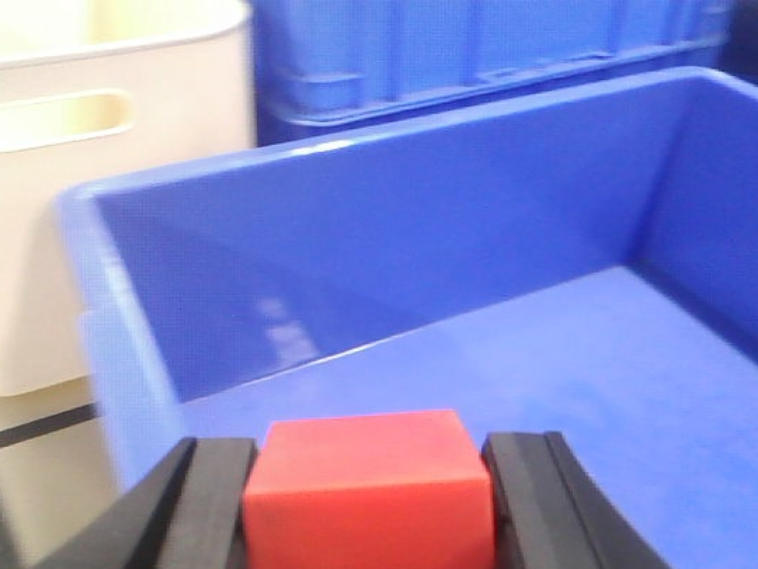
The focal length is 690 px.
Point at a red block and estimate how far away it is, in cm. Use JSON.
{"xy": [369, 519], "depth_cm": 9.1}
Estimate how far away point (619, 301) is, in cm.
57.3
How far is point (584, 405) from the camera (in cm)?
48.0
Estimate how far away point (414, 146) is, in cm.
44.5
